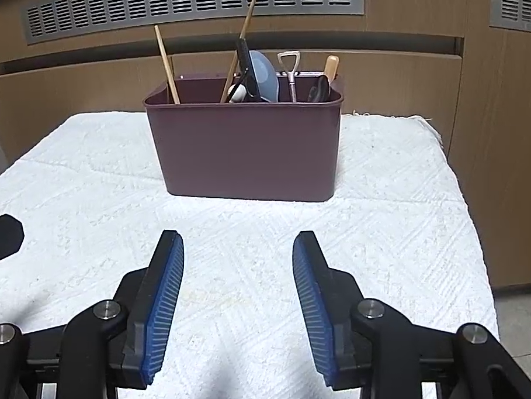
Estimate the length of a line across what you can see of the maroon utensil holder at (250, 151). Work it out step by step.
Actual size: about 17.9 cm
Edges: (152, 134), (338, 141)
Size in pixels = sqrt((338 - 152)^2 + (141 - 134)^2) = 186 px
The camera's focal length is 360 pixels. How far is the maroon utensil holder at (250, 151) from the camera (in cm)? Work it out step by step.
Depth = focal length * actual size / size in pixels = 360 * 17.9 / 186 = 34.6 cm
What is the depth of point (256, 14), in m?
0.483
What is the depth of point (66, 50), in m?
0.580
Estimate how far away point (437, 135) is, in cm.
47.4
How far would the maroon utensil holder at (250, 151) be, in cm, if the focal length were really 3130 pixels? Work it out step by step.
Depth = focal length * actual size / size in pixels = 3130 * 17.9 / 186 = 301.2 cm
